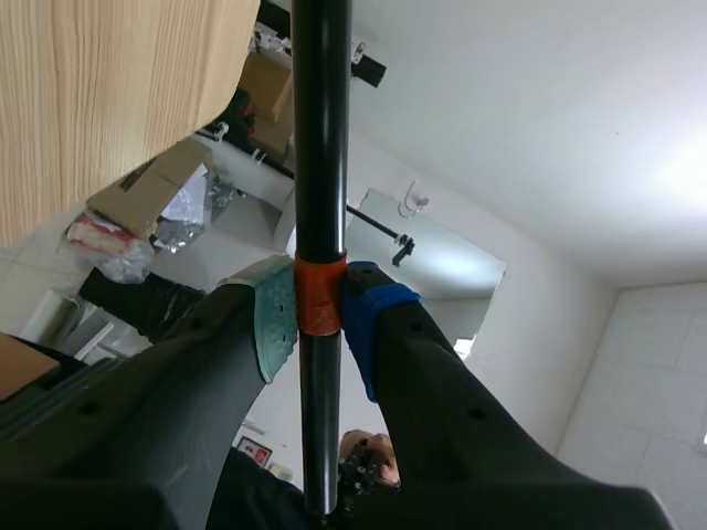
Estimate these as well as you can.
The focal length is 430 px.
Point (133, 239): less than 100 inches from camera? yes
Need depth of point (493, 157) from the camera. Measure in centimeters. 197.2 centimeters
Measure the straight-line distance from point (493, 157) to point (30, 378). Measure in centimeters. 188.2 centimeters
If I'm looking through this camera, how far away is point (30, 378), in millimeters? 493 millimeters
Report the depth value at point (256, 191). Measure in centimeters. 214.0 centimeters
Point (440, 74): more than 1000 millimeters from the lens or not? yes
